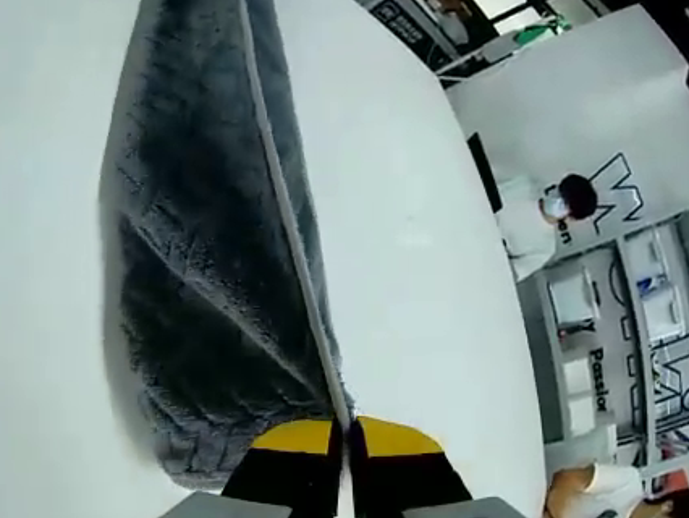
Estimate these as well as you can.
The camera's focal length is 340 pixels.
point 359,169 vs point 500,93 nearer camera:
point 359,169
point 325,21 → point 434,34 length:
2.1 meters
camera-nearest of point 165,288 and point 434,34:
point 165,288
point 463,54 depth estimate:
2.3 meters
